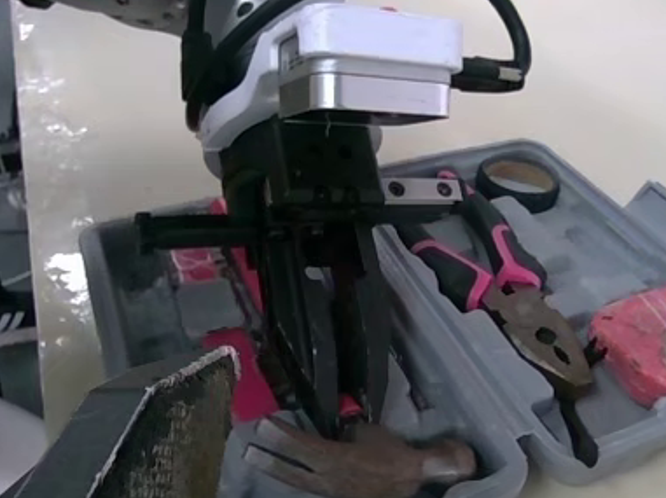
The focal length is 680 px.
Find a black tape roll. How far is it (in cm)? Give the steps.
Location: (516, 177)
Edges: (479, 168), (557, 193)
Apparent span = √((557 − 479)² + (193 − 168)²) = 82 px
Physical span ≈ 4.3 cm
Distance = focal length × physical span ÷ apparent span = 680 × 4.3 ÷ 82 = 35.7 cm
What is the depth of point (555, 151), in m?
0.409
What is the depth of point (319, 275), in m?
0.255
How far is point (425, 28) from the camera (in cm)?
18.3
